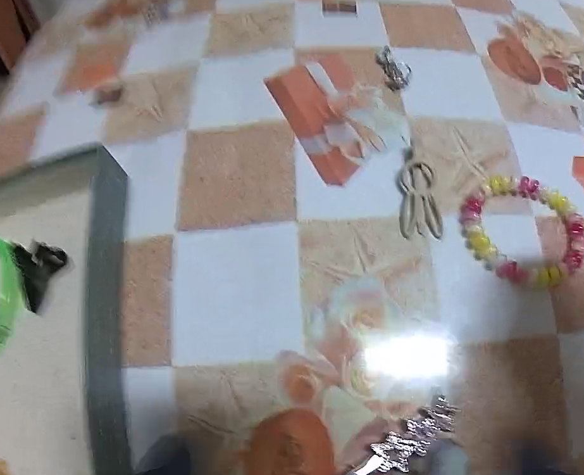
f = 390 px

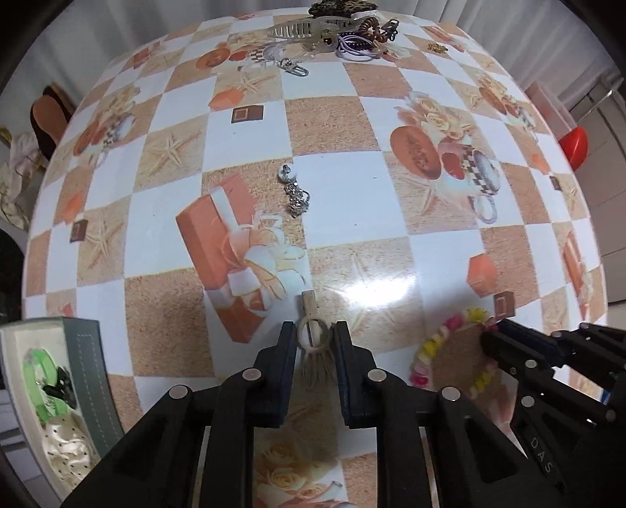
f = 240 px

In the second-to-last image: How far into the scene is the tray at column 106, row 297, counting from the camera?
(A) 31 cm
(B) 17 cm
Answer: B
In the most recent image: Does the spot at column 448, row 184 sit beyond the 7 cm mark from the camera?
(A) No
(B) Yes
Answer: B
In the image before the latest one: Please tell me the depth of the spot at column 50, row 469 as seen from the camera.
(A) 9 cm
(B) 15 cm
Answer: B
